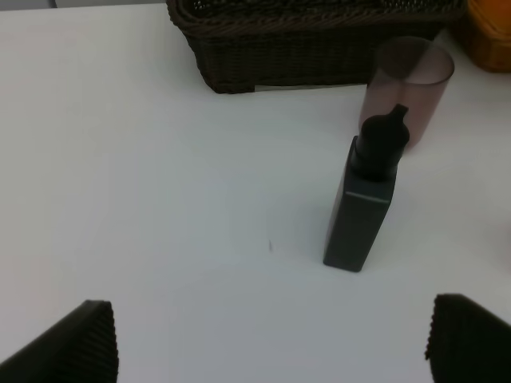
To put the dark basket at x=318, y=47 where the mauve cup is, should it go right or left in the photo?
right

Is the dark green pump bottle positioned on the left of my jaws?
nope

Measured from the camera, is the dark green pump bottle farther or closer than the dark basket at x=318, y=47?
closer

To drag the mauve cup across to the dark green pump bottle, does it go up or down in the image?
down

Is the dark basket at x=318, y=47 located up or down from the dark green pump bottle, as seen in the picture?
up

